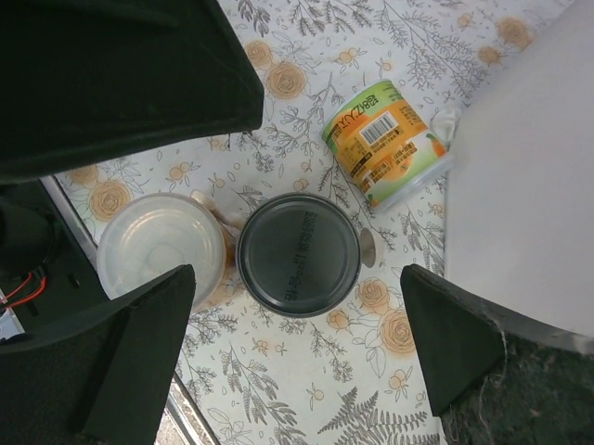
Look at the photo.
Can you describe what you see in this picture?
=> Looking down past dark gripper parts, I see a floral-patterned surface with an orange, green and white can on its side, a round container with a dark lid, and another with a translucent white lid.
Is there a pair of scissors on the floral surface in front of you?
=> No, there are no scissors on the floral surface.
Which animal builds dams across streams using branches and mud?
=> A beaver
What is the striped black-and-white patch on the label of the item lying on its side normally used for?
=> Scanning at a checkout
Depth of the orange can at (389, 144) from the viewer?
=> Its depth is about 27.1 centimeters.
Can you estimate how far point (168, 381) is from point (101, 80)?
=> I get 9.8 centimeters.
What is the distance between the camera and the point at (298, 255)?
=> I'd estimate 18.8 centimeters.
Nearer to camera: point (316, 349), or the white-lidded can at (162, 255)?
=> I'd say the white-lidded can at (162, 255).
